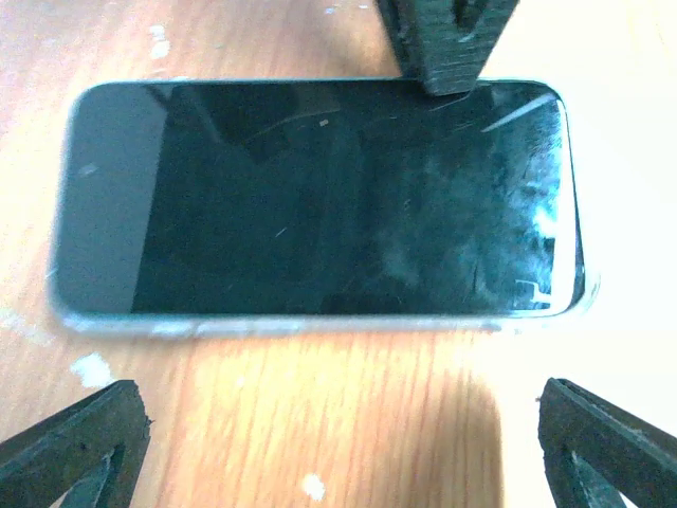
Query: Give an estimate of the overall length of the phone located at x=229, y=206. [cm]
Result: ~14.6 cm
